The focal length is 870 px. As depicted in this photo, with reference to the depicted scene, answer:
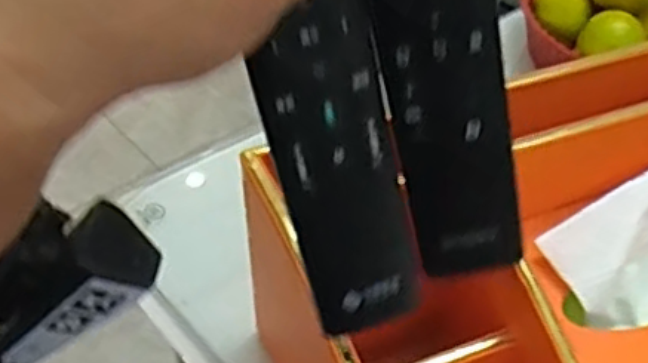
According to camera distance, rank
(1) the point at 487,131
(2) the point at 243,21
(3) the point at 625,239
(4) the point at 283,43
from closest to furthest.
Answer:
(2) the point at 243,21, (4) the point at 283,43, (1) the point at 487,131, (3) the point at 625,239

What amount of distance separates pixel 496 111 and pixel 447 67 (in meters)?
0.024

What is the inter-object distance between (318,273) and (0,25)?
0.419 ft

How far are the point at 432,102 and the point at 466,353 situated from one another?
148 mm

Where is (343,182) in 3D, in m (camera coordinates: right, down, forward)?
(0.006, 0.001, 0.283)

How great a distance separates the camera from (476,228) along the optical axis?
0.302m

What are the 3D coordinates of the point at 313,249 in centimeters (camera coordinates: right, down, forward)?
(-0.3, 2.3, 29.1)

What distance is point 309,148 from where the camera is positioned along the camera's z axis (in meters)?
0.272

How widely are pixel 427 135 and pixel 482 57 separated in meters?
0.031

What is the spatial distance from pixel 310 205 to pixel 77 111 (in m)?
0.083

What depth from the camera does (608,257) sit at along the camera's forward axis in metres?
0.407

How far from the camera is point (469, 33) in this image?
26.5 cm

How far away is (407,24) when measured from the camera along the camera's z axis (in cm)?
26.3

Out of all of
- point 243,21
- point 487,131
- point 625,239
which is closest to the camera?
point 243,21

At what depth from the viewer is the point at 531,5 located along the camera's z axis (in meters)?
0.671

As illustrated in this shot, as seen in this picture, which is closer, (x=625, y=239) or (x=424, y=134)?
(x=424, y=134)

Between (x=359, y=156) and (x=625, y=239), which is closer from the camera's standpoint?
(x=359, y=156)

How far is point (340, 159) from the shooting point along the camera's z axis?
27.7cm

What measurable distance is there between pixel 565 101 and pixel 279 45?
9.08 inches

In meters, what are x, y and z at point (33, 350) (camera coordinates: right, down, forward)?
(-0.103, 0.060, 0.309)

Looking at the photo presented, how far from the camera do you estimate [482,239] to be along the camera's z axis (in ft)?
0.999

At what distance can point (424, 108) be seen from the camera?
0.910ft

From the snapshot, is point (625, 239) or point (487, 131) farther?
point (625, 239)
